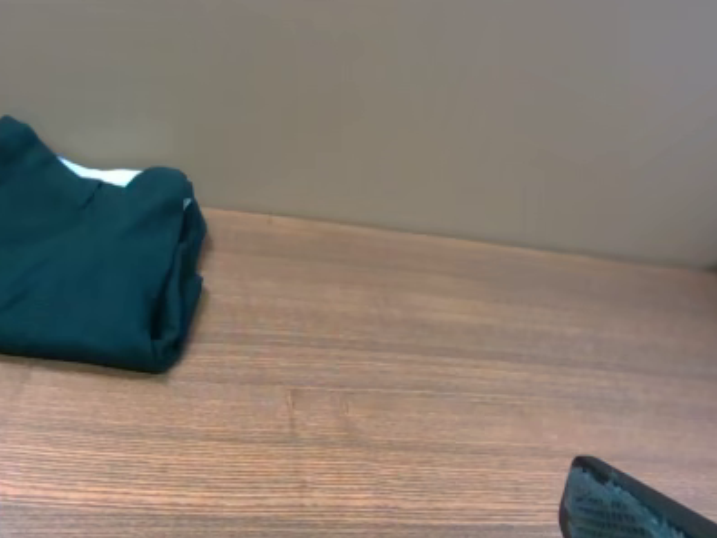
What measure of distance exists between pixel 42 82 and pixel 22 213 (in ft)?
0.496

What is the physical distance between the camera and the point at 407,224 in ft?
2.215

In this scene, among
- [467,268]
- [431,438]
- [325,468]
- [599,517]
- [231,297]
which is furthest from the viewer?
[467,268]

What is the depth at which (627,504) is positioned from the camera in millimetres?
83

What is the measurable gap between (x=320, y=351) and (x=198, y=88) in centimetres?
28.6

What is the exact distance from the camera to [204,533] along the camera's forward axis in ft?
0.913

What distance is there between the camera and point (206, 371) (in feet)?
1.254

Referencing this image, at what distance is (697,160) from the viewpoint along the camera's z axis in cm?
70.6

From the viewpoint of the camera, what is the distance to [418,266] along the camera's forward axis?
0.606 meters

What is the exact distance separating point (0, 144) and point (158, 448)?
33.4cm

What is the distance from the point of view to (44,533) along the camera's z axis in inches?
9.95

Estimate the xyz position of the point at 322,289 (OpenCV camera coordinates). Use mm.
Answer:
(-33, 19, 517)

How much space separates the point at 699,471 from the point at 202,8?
1.734 ft

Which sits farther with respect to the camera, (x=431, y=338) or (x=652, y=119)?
(x=652, y=119)

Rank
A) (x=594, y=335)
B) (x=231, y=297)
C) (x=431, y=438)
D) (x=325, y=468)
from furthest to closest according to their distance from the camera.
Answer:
(x=594, y=335) > (x=231, y=297) > (x=431, y=438) > (x=325, y=468)

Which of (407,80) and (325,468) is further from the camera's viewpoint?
(407,80)

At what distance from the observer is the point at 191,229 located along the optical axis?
1.613 feet

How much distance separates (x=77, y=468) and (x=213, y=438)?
76mm

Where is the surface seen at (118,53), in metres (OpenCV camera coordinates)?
(-0.219, -0.197, 0.517)

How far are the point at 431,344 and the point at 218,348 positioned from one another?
0.568ft

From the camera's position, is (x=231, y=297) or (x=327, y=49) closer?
(x=231, y=297)

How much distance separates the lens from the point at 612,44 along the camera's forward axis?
24.09 inches

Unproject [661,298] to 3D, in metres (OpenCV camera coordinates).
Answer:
(0.325, 0.033, 0.682)
